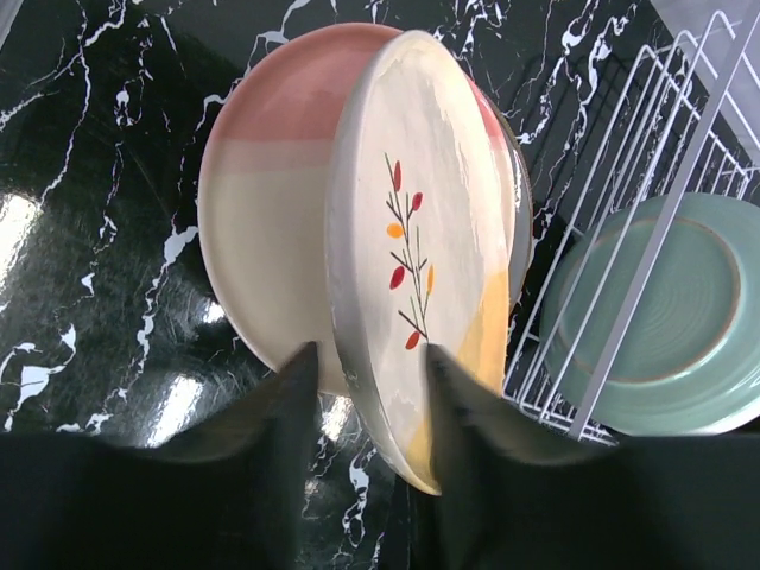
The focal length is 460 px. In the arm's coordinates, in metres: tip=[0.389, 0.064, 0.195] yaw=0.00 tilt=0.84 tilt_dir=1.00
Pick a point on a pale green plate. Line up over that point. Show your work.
Pale green plate: pixel (676, 321)
Going straight down, the gripper lands at: (375, 349)
Error right in the image ≈ 0.268 m
Error up in the image ≈ -0.033 m (as if seen from straight overhead; perspective puts the point's pixel above the landing spot)
Image right, in the arm's axes = (cos(yaw), sin(yaw)) = (cos(0.00), sin(0.00)) = (1.000, 0.000)
Image up, in the arm's axes = (-sin(yaw), cos(yaw)) = (0.000, 1.000)
Move = error right × image right + error up × image up = 0.268 × (1.000, 0.000) + (-0.033) × (0.000, 1.000) = (0.268, -0.033) m
New position = tip + move = (0.389, 0.064) + (0.268, -0.033) = (0.657, 0.031) m
Distance to move = √(0.268² + (-0.033)²) = 0.270 m
Lined up to begin with (within 0.02 m)? 0.270 ≥ 0.02, so no
